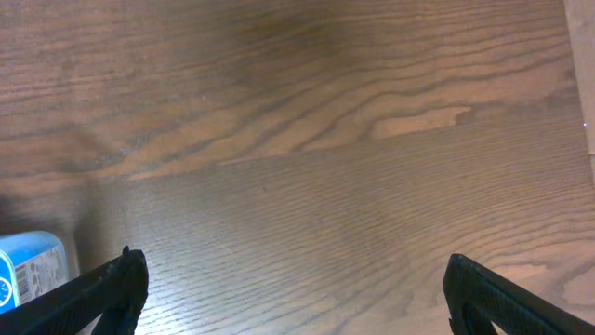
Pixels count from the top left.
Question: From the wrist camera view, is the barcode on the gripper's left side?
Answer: yep

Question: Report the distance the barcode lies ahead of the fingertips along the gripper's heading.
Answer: around 73mm

